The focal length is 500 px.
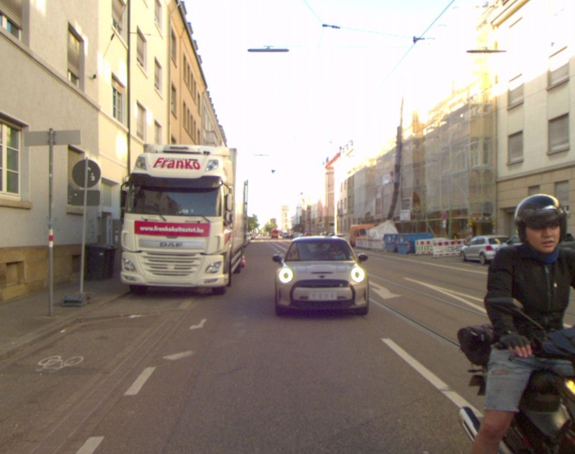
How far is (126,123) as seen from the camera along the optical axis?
19871 mm

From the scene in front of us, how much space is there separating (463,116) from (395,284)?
20.5 metres

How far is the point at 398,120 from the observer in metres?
45.2

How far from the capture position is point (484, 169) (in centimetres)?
3109

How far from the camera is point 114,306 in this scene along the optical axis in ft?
36.5

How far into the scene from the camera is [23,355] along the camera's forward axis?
6.60m

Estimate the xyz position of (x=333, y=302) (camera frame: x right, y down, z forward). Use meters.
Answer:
(0.76, 1.29, 8.56)

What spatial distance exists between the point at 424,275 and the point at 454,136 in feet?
58.5

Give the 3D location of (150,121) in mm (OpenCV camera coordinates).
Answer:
(-6592, -5033, 24124)

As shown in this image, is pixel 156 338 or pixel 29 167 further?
pixel 29 167

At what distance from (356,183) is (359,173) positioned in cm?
197

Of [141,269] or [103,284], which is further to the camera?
[103,284]

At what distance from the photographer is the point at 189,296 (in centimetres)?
1298

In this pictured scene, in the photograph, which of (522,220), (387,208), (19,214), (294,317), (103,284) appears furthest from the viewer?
(387,208)

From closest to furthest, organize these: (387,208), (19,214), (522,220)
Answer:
(19,214)
(522,220)
(387,208)

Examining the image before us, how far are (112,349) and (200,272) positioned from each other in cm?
438

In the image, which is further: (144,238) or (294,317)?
(144,238)

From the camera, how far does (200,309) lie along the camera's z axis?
432 inches

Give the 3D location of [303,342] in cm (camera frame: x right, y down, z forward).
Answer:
(24, 175, 754)

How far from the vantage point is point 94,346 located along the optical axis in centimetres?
730

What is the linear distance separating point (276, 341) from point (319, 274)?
176 centimetres

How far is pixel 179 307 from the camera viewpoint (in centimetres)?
1092

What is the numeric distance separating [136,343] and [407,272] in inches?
559
